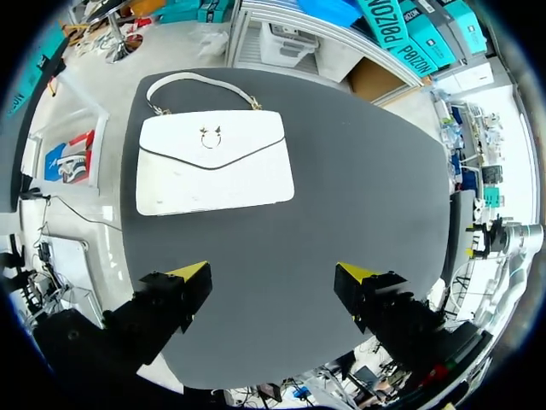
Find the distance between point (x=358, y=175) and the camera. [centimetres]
34.8 cm
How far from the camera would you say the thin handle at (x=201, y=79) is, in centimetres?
24.6 cm
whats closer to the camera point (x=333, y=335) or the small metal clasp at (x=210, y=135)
the small metal clasp at (x=210, y=135)
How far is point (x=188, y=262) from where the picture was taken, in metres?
0.246 m
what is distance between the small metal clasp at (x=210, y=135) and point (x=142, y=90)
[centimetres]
20.5 cm
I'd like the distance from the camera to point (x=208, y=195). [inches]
7.7 in
